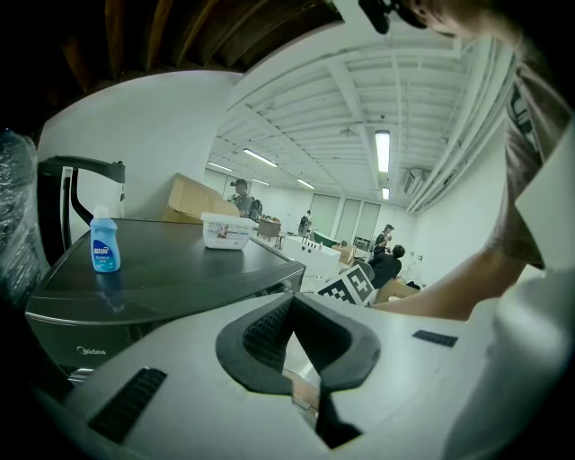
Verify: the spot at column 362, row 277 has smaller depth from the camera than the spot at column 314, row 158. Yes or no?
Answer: Yes.
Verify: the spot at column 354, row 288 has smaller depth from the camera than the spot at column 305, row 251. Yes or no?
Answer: Yes.
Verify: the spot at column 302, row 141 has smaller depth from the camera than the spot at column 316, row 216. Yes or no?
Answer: Yes.
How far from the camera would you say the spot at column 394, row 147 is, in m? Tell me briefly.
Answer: The spot at column 394, row 147 lies at roughly 1.81 metres from the camera.
